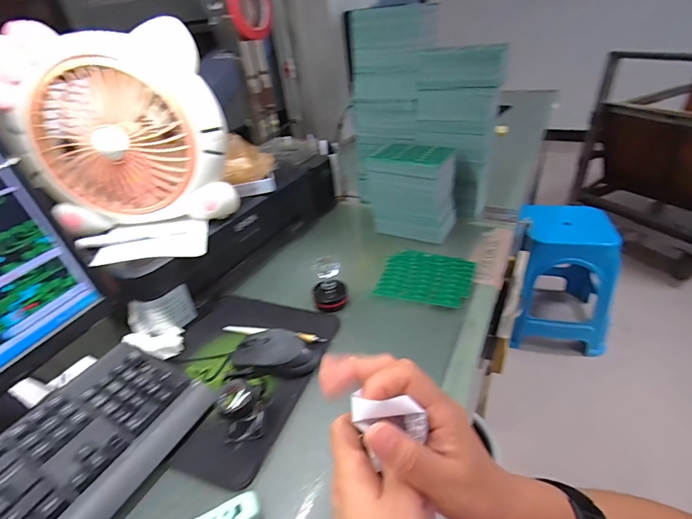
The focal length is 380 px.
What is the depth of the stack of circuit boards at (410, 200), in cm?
69.1
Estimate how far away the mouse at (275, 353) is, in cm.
47.2
